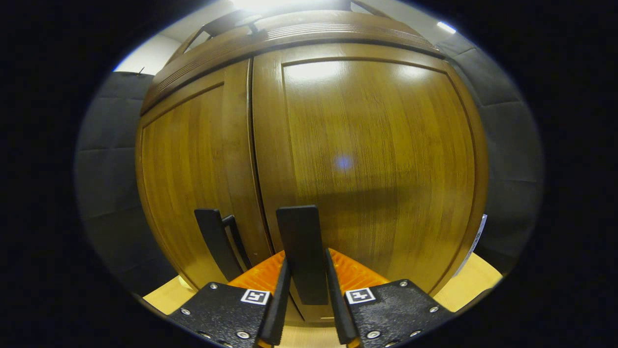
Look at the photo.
Operator: Is the point at column 189, row 184 farther from the camera than the point at column 356, row 63? Reply YES or NO.
Robot: YES
Operator: For this image, determine the depth of the point at column 419, row 215.
Robot: 5.2 inches or so.
Operator: how far away is the point at column 218, row 148 from the camera in this shot
Robot: Depth: 5.6 inches.
Operator: Estimate the true distance between the point at column 218, row 148 and the point at column 417, row 201.
Robot: Just about 8.3 inches.
Operator: Estimate the distance from the camera to the point at column 417, row 201.
Robot: That's 5.1 inches.
Operator: If I drew a straight line from the point at column 275, row 196 to the point at column 189, row 184, how long would it be?
Robot: I get 4.4 inches.
Operator: The point at column 419, row 215 to the point at column 356, row 63, how far?
Robot: 7.6 inches
Operator: Estimate the camera's range to the point at column 409, row 96.
Robot: Roughly 4.7 inches from the viewpoint.
